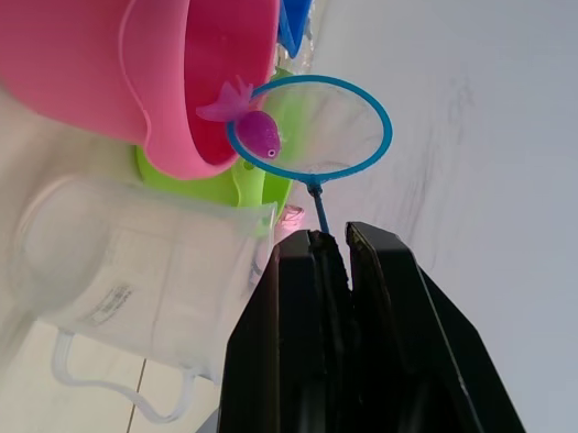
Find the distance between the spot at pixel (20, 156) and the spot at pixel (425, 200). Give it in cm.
63.4 cm
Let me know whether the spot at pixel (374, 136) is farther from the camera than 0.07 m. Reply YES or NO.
YES
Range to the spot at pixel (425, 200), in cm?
71.8 cm
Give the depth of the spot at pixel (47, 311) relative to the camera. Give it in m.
0.208 m
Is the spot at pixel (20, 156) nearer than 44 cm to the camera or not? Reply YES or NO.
YES
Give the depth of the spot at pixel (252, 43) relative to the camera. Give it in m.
0.219 m
